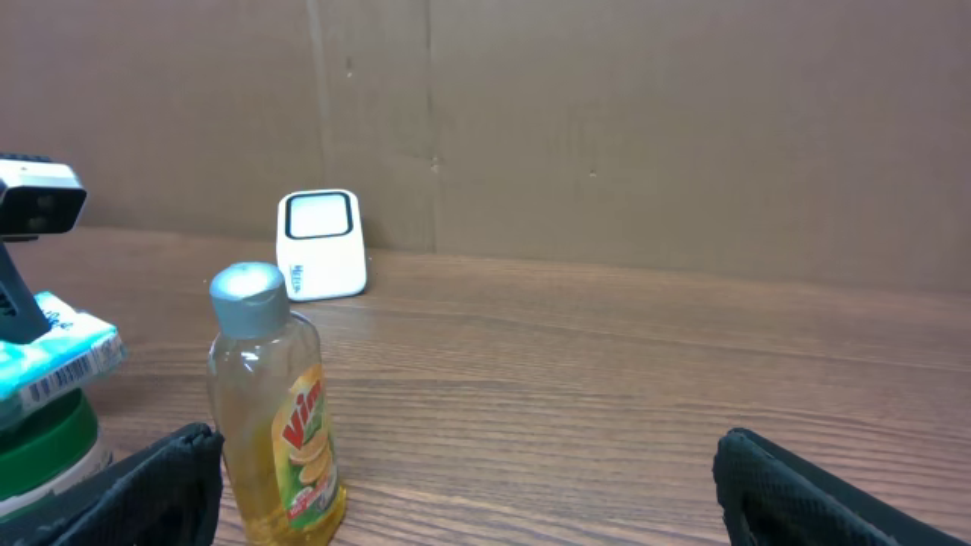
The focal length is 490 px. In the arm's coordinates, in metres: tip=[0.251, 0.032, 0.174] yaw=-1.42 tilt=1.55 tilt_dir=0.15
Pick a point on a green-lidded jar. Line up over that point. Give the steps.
Green-lidded jar: pixel (55, 452)
Going straight down, the gripper lands: below the image
Offset right in the image ≈ -0.186 m
Offset up in the image ≈ 0.085 m
Image right, in the arm's axes = (cos(yaw), sin(yaw)) = (cos(-1.42), sin(-1.42)) = (0.150, -0.989)
Image up, in the arm's axes = (-sin(yaw), cos(yaw)) = (0.989, 0.150)
Move = offset right × image right + offset up × image up = -0.186 × (0.150, -0.989) + 0.085 × (0.989, 0.150) = (0.056, 0.197) m
New position = tip + move = (0.251, 0.032) + (0.056, 0.197) = (0.307, 0.229) m
Distance to move = √(0.056² + 0.197²) = 0.205 m
Already lined up (within 0.02 m)? 0.205 ≥ 0.02, so no
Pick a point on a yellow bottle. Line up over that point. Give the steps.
Yellow bottle: pixel (267, 399)
Going straight down, the gripper lands: below the image
Offset right in the image ≈ -0.098 m
Offset up in the image ≈ 0.105 m
Image right, in the arm's axes = (cos(yaw), sin(yaw)) = (cos(-1.42), sin(-1.42)) = (0.150, -0.989)
Image up, in the arm's axes = (-sin(yaw), cos(yaw)) = (0.989, 0.150)
Move = offset right × image right + offset up × image up = -0.098 × (0.150, -0.989) + 0.105 × (0.989, 0.150) = (0.089, 0.113) m
New position = tip + move = (0.251, 0.032) + (0.089, 0.113) = (0.340, 0.145) m
Distance to move = √(0.089² + 0.113²) = 0.144 m
Already lined up (within 0.02 m)? 0.144 ≥ 0.02, so no
